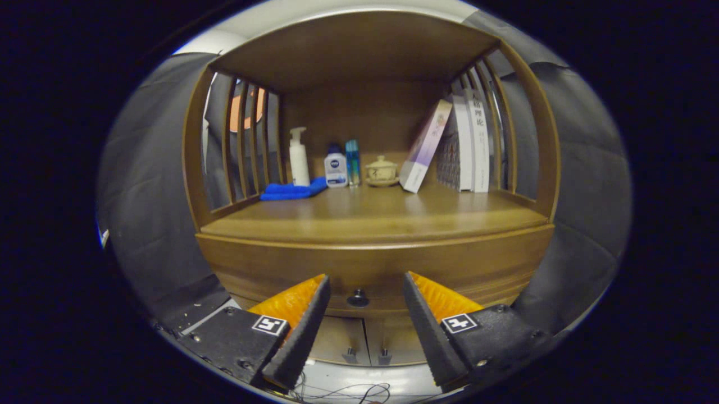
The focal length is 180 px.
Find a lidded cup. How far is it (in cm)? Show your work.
Pixel: (382, 170)
Opposite edges: (366, 171), (396, 171)
Apparent span = 396 - 366 = 30 px
True span ≈ 7.5 cm
Depth = focal length × true span / apparent span = 180 × 7.5 / 30 = 45.0 cm
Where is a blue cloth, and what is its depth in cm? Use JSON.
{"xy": [292, 190], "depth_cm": 38.6}
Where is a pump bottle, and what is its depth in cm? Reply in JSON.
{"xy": [298, 157], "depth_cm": 43.5}
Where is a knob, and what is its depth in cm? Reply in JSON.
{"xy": [357, 298], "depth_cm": 17.9}
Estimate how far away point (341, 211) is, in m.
0.269
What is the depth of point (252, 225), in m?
0.226
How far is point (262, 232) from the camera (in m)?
0.201
